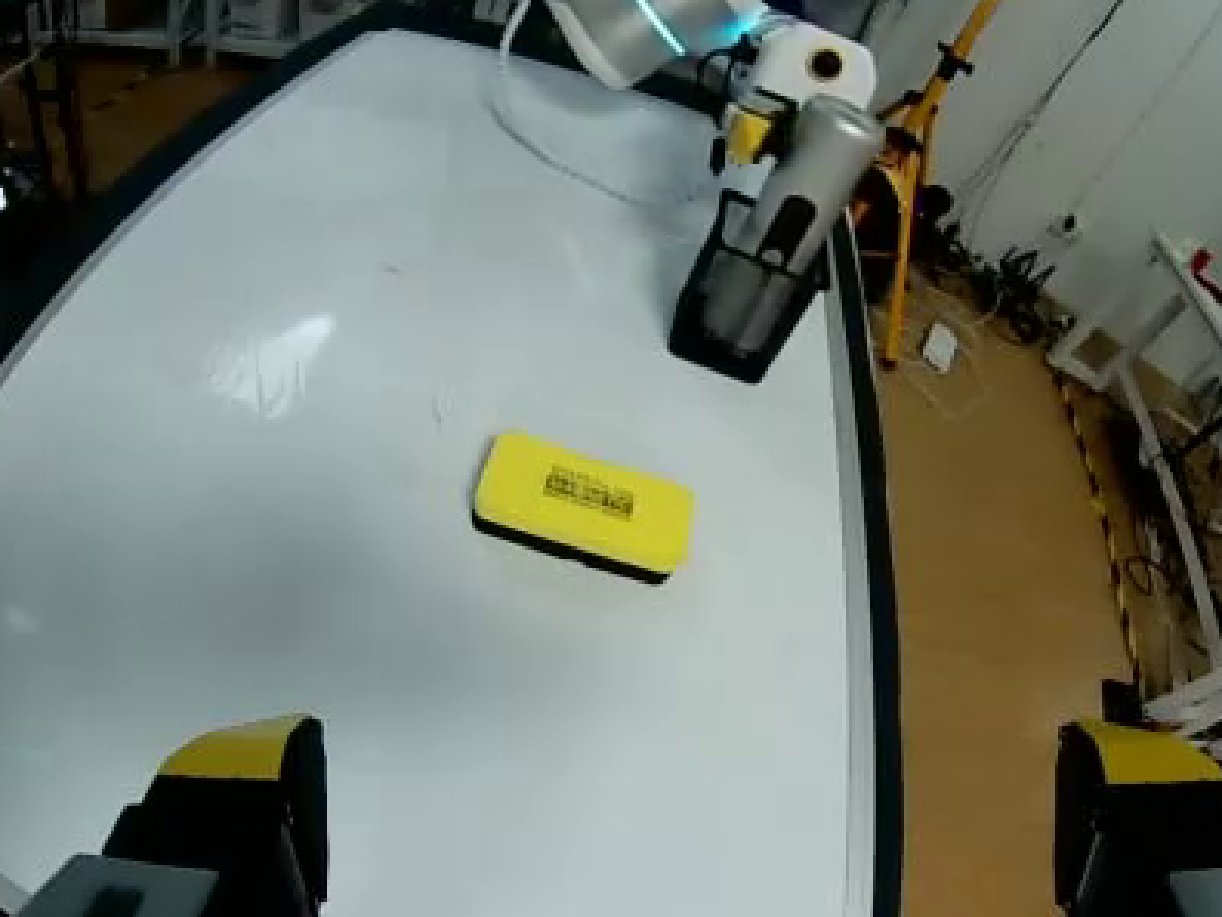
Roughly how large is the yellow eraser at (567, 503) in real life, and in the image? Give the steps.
Real size ~ 11.0 cm
Opposite edges: (484, 476), (686, 542)
Size in the image = sqrt((686 - 484)**2 + (542 - 476)**2) = 213 px
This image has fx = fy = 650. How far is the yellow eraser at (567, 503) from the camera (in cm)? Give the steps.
Distance = focal length * real size / size in the image = 650 * 11.0 / 213 = 33.6 cm
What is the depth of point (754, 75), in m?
0.402
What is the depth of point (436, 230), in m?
0.438
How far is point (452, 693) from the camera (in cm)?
26.8
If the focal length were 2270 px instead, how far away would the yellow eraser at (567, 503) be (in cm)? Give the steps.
Distance = focal length * real size / size in the image = 2270 * 11.0 / 213 = 117.2 cm
